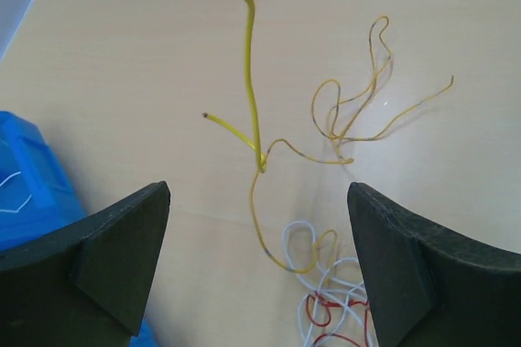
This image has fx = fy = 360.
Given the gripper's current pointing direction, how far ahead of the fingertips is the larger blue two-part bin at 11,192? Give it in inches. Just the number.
4.8

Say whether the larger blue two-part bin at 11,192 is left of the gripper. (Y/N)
Y

